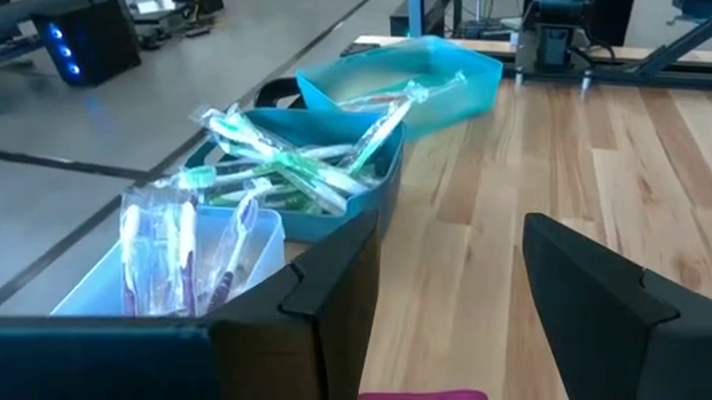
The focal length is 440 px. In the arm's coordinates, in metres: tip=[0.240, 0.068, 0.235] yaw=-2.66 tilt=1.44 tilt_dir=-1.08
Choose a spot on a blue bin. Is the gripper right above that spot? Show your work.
Blue bin: at (309, 127)
Spot straight below the gripper: below the image
Error right in the image ≈ -0.140 m
Error up in the image ≈ 0.375 m
Image right, in the arm's axes = (cos(yaw), sin(yaw)) = (cos(-2.66), sin(-2.66)) = (-0.886, -0.463)
Image up, in the arm's axes = (-sin(yaw), cos(yaw)) = (0.463, -0.886)
Move = error right × image right + error up × image up = -0.140 × (-0.886, -0.463) + 0.375 × (0.463, -0.886) = (0.298, -0.267) m
New position = tip + move = (0.240, 0.068) + (0.298, -0.267) = (0.538, -0.199) m
Length of the move = √(0.298² + (-0.267)²) = 0.400 m
Lined up (within 0.02 m)? 0.400 ≥ 0.02, so no
